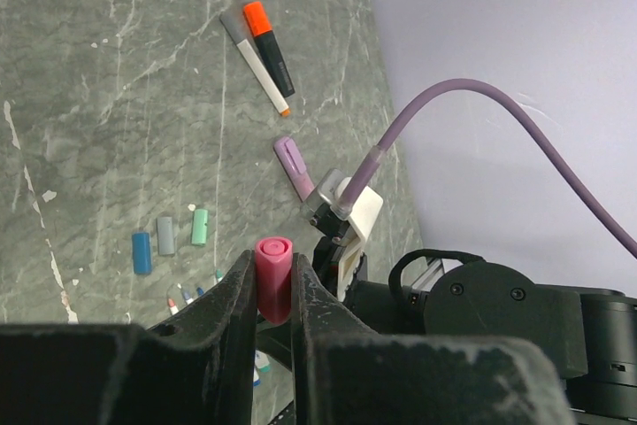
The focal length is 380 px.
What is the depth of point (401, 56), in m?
0.72
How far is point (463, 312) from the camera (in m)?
0.19
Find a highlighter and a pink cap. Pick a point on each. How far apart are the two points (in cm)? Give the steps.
Highlighter: pixel (257, 21), depth ≈ 41.6 cm
Pink cap: pixel (272, 247), depth ≈ 13.0 cm
Difference in the image plane ≈ 22.5 cm
Depth difference = 41.6 − 13.0 = 28.6 cm
Distance = √(difference in the image plane² + depth difference²) = √(22.5² + 28.6²) = 36.4 cm
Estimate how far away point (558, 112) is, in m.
0.60
